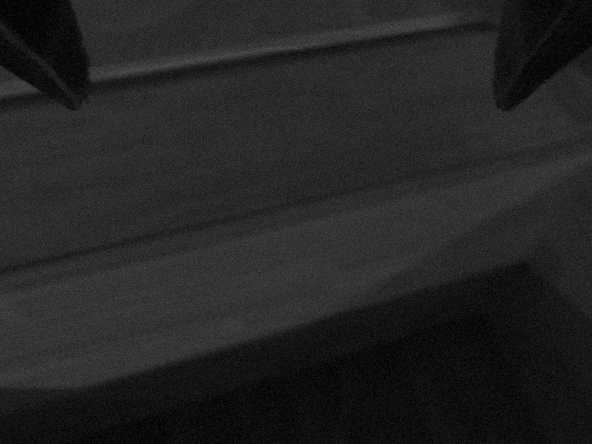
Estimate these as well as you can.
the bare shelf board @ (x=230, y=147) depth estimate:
37.3 centimeters
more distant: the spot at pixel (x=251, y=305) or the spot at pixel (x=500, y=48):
The spot at pixel (x=251, y=305)
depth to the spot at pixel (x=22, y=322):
34.7 centimeters
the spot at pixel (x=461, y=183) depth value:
36.3 centimeters
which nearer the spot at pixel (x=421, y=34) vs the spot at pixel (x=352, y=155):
The spot at pixel (x=352, y=155)
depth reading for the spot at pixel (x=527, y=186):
39.3 centimeters
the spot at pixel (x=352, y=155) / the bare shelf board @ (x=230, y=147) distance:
8.5 centimeters
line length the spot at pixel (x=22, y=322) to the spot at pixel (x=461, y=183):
30.1 centimeters
